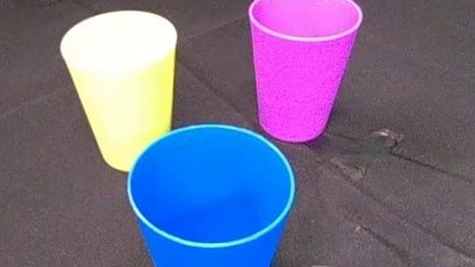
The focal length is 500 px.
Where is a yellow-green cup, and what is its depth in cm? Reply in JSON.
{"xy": [122, 83], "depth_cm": 25.1}
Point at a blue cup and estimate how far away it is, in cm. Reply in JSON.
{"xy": [209, 204], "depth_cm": 23.6}
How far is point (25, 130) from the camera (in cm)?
34.4
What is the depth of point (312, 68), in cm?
27.3
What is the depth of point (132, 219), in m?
0.280
